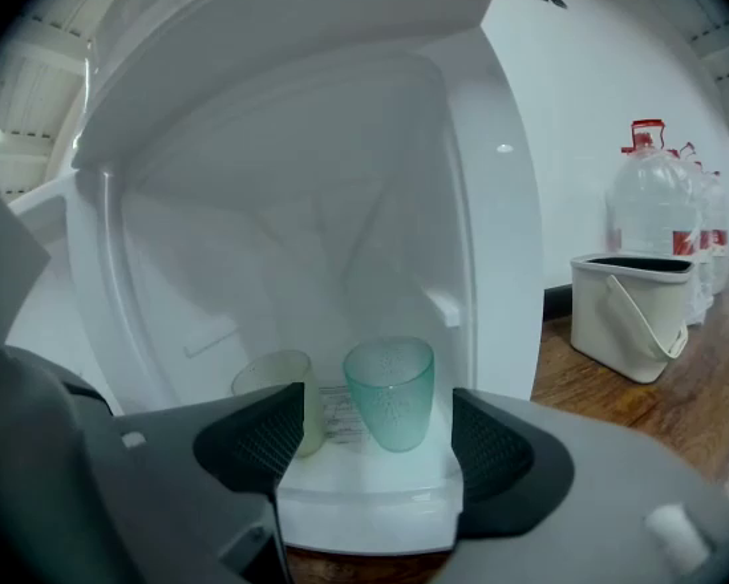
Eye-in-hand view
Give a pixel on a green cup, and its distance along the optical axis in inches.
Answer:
<391, 392>, 5.4 in
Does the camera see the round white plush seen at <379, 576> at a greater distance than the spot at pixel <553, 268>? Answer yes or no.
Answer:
not in view
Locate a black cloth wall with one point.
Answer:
not in frame
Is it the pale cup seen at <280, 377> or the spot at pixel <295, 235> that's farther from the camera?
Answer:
spot at pixel <295, 235>
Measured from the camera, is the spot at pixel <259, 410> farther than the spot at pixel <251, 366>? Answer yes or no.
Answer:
no
